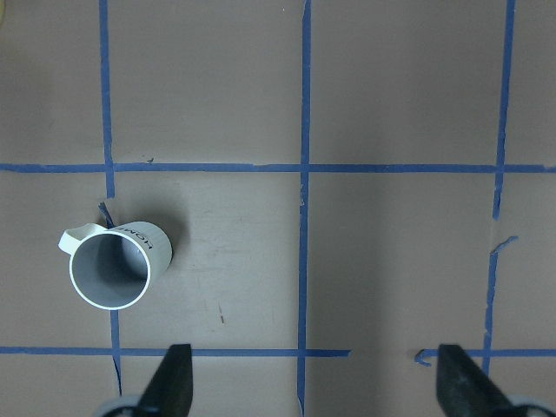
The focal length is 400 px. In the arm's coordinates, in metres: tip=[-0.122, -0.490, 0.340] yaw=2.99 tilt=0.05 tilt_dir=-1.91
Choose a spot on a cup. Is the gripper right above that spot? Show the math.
Cup: pixel (116, 262)
Spot straight below the gripper: (290, 238)
Offset right in the image ~ -0.216 m
Offset up in the image ~ -0.025 m
Image right, in the arm's axes = (cos(yaw), sin(yaw)) = (cos(2.99), sin(2.99)) = (-0.989, 0.151)
Image up, in the arm's axes = (-sin(yaw), cos(yaw)) = (-0.151, -0.989)
Move = offset right * image right + offset up * image up = -0.216 * (-0.989, 0.151) + (-0.025) * (-0.151, -0.989) = (0.217, -0.008) m
New position = tip + move = (-0.122, -0.490) + (0.217, -0.008) = (0.095, -0.498) m
Distance to move = sqrt(0.217**2 + (-0.008)**2) = 0.217 m
Lined up (within 0.02 m)? 0.217 >= 0.02, so no
